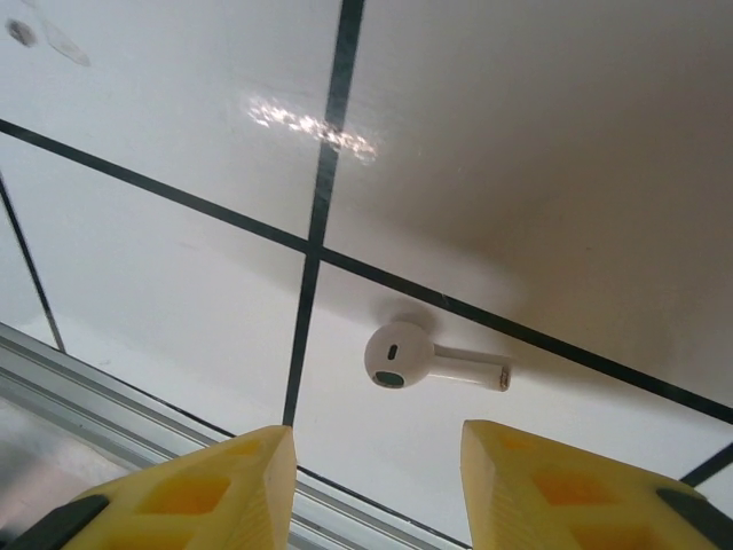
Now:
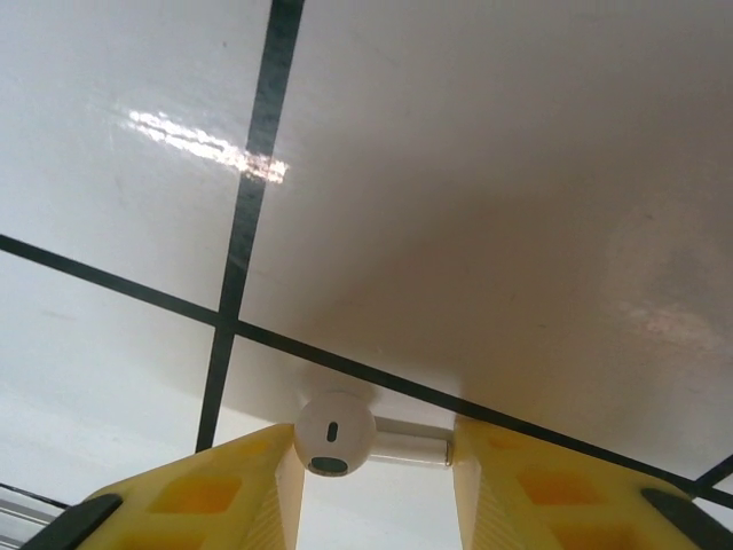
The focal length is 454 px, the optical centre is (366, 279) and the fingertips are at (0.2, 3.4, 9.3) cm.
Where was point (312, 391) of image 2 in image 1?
[385, 313]
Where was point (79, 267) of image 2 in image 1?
[204, 204]
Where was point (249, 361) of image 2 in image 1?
[332, 284]
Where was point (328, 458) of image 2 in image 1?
[388, 373]
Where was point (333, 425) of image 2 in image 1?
[394, 347]
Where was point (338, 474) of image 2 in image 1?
[396, 387]
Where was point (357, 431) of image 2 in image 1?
[415, 354]
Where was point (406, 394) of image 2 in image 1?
[466, 318]
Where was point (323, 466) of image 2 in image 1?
[384, 380]
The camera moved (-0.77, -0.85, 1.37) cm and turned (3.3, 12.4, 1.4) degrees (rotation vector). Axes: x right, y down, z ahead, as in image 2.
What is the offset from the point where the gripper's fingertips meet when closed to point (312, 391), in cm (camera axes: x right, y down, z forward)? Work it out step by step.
Match in image 1: (385, 313)
Lens distortion: small
With the camera's turn undone = (385, 313) rotated by (-3.3, -12.4, -1.4) degrees = (287, 341)
Parallax in y = 341 - 391 = -50 px
Pixels from centre = 341 - 279 = 62 px
Depth = (focal length * move down - pixels from centre * move ahead) / parallax = (454 * (-0.85) - 62 * 1.37) / (-50) = (-385.9 - 84.94) / (-50) = -470.84 / (-50) = 9.4 cm
Right of the camera = (x - centre x) * depth / focal length = (312 - 366) * 9.4 / 454 = -1.1 cm
Down from the camera = (y - centre y) * depth / focal length = (391 - 279) * 9.4 / 454 = 2.3 cm
Offset = (right, down, depth) - fingertips = (-1.1, 2.3, 9.4) - (0.2, 3.4, 9.3) = (-1.3, -1.1, 0.1) cm
Between the fingers? maybe
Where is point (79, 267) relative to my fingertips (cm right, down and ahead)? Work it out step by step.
Match in image 1: (204, 204)
Lens distortion: small
With the camera's turn undone = (204, 204) rotated by (-3.3, -12.4, -1.4) degrees = (82, 230)
Parallax in y = 230 - 267 = -37 px
Pixels from centre = 230 - 279 = -49 px
Depth = (focal length * move down - pixels from centre * move ahead) / parallax = (454 * (-0.85) - (-49) * 1.37) / (-37) = (-385.9 - (-67.13)) / (-37) = -318.77 / (-37) = 8.6 cm
Right of the camera = (x - centre x) * depth / focal length = (79 - 366) * 8.6 / 454 = -5.4 cm
Down from the camera = (y - centre y) * depth / focal length = (267 - 279) * 8.6 / 454 = -0.2 cm
Offset = (right, down, depth) - fingertips = (-5.4, -0.2, 8.6) - (0.2, 3.4, 9.3) = (-5.6, -3.6, -0.7) cm
Between the fingers? no
